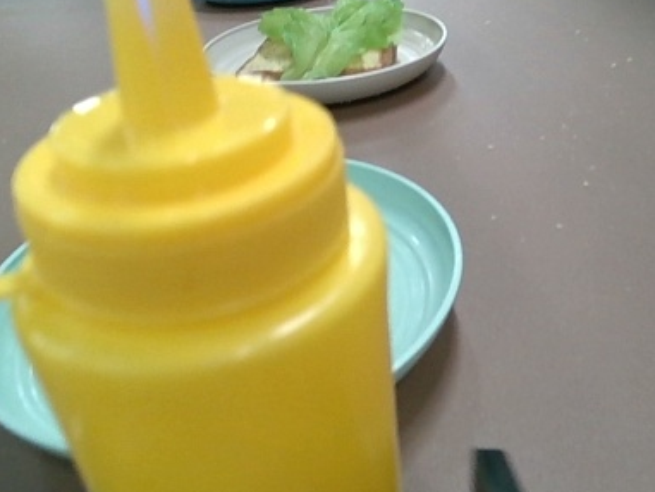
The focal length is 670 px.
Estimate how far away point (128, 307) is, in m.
0.06
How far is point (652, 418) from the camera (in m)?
0.22
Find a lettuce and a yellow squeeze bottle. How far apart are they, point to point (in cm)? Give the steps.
Lettuce: at (324, 43), depth: about 49.9 cm
Yellow squeeze bottle: at (202, 296), depth: about 6.3 cm
Offset across the image: about 14.8 cm
Depth offset = 49.9 - 6.3 = 43.6 cm
Total distance = sqrt(offset across the image^2 + depth offset^2) = sqrt(14.8^2 + 43.6^2) = 46.0 cm
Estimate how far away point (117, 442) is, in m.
0.07
